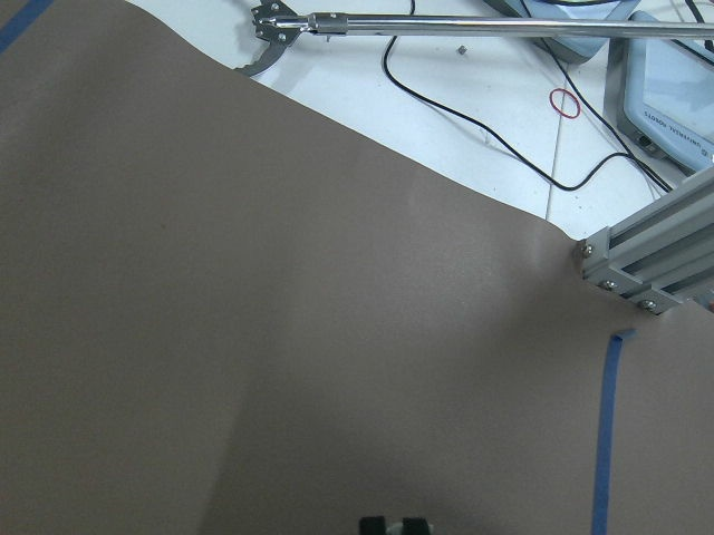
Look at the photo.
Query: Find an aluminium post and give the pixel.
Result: 648,269
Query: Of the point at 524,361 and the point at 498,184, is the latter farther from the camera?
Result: yes
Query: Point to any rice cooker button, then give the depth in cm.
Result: no rice cooker button visible
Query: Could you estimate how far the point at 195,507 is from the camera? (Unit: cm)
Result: 22.0 centimeters
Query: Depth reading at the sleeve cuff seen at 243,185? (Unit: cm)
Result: sleeve cuff not found
